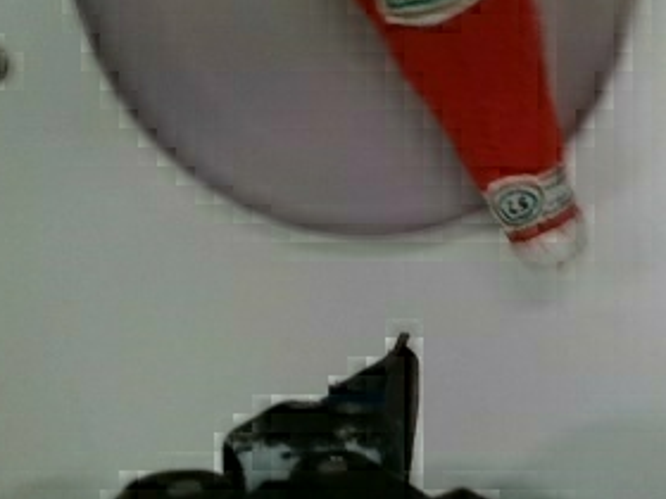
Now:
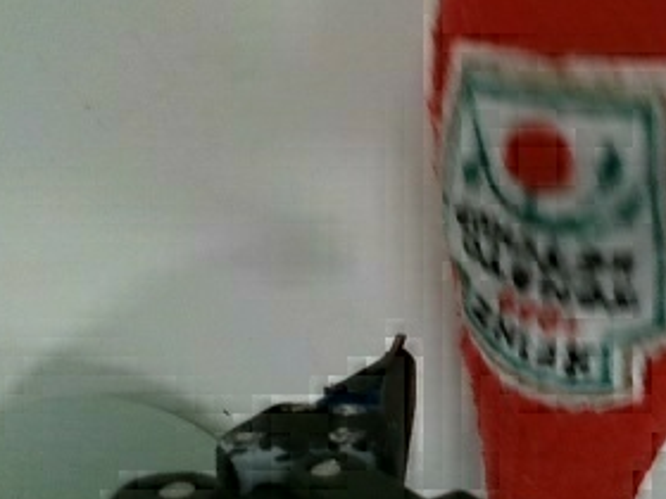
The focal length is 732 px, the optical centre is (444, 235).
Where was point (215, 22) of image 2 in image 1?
out of view
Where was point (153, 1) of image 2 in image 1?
out of view
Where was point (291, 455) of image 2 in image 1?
on the gripper
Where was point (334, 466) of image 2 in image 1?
on the gripper
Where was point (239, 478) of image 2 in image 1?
on the gripper
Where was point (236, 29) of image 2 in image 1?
out of view
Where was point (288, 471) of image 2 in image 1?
on the gripper
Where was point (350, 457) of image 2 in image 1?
on the gripper
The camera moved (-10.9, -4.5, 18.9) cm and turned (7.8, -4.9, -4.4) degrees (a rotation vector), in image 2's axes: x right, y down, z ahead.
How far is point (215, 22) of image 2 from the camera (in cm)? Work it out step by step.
Same point in image 1: out of view, so can't triangulate
Estimated depth ≈ 20.3 cm
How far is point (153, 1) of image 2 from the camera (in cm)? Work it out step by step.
Same point in image 1: out of view, so can't triangulate
Estimated depth ≈ 20.3 cm
